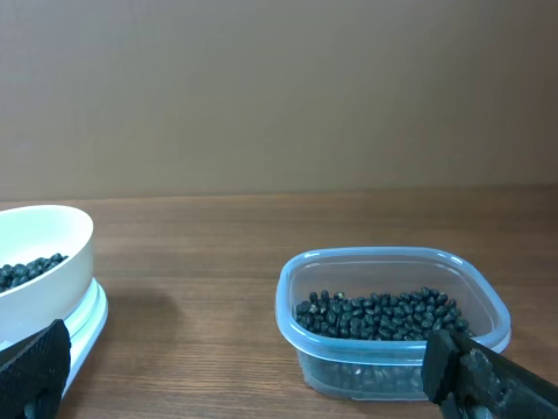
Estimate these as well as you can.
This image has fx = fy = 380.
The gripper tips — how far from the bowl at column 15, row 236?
About 39.1 centimetres.
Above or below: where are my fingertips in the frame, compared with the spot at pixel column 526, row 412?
Above.
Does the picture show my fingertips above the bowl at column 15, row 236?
No.
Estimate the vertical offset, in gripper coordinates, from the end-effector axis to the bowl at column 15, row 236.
Down: 12.0 centimetres.
